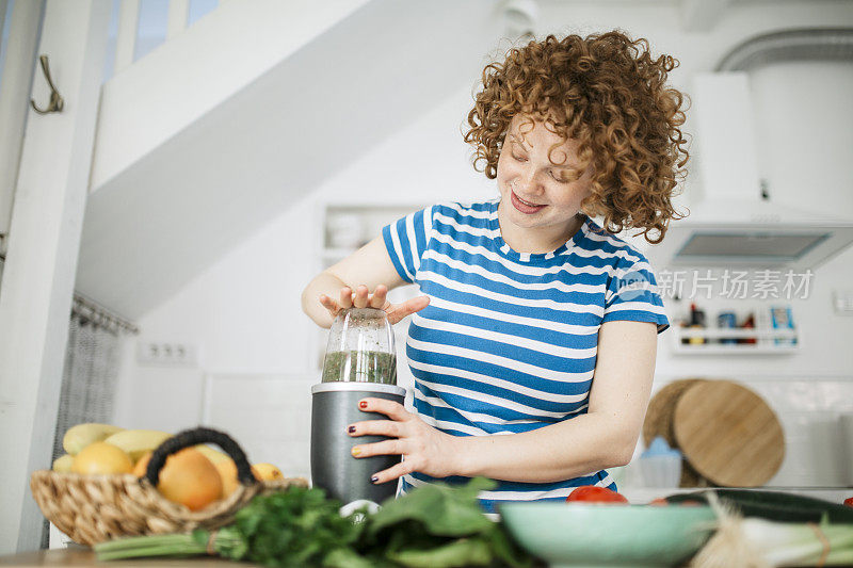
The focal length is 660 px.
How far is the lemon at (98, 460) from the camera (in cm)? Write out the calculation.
Edges: (72, 462), (133, 462)
Real span ~ 5.8 cm
Span in pixels = 133 - 72 = 61 px
Depth = focal length * real span / span in pixels = 660 * 5.8 / 61 = 62.8 cm
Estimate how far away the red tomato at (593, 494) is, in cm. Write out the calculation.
Edges: (566, 497), (627, 501)
Real span ~ 6.2 cm
Span in pixels = sqrt((627 - 566)**2 + (501 - 497)**2) = 61 px
Depth = focal length * real span / span in pixels = 660 * 6.2 / 61 = 67.1 cm
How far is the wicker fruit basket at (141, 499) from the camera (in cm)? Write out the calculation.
Edges: (74, 542), (302, 479)
Real span ~ 21.5 cm
Span in pixels = sqrt((302 - 74)**2 + (542 - 479)**2) = 237 px
Depth = focal length * real span / span in pixels = 660 * 21.5 / 237 = 59.9 cm
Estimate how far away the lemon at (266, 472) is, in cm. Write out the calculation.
Edges: (254, 473), (281, 471)
Real span ~ 3.2 cm
Span in pixels = sqrt((281 - 254)**2 + (473 - 471)**2) = 27 px
Depth = focal length * real span / span in pixels = 660 * 3.2 / 27 = 78.2 cm
